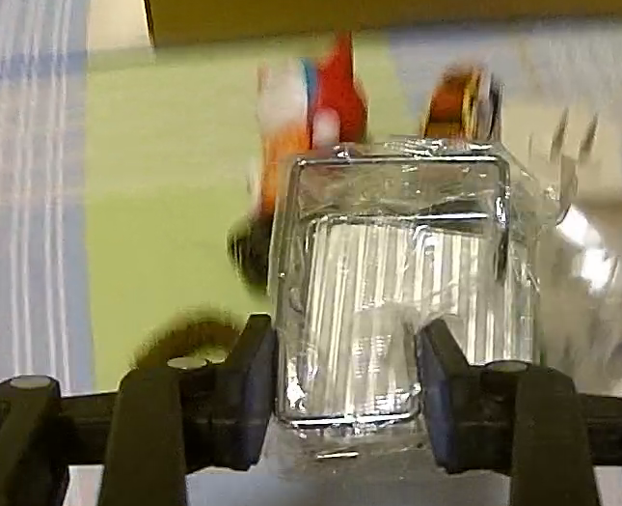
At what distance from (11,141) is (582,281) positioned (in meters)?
0.246

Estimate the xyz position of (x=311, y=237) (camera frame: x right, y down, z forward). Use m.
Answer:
(0.000, -0.004, 0.174)

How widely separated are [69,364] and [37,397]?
178mm

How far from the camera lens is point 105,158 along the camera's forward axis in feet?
0.994

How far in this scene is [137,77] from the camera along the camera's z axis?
1.060 ft

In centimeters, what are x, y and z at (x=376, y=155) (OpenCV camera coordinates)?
(1.6, -2.4, 17.9)

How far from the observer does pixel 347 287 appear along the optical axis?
0.556ft

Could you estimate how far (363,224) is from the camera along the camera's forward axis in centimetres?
17.6

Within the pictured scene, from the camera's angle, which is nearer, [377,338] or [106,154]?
[377,338]

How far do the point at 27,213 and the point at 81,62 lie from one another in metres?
0.083

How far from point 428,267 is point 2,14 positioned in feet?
0.902

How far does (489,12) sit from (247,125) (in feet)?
0.445

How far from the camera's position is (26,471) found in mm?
79

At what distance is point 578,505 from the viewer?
0.068 metres

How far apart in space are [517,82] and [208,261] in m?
0.175

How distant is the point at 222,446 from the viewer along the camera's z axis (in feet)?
0.342

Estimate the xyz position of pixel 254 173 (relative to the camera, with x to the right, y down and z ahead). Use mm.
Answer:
(-24, -33, 304)

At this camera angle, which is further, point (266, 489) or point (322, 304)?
point (266, 489)

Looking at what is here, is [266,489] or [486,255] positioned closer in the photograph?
[486,255]

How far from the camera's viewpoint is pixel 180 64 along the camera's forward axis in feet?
1.077

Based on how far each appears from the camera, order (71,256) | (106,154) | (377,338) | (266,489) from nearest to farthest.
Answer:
(377,338) < (266,489) < (71,256) < (106,154)

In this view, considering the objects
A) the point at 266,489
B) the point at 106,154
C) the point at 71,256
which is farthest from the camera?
the point at 106,154

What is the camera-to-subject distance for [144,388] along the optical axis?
0.320 feet
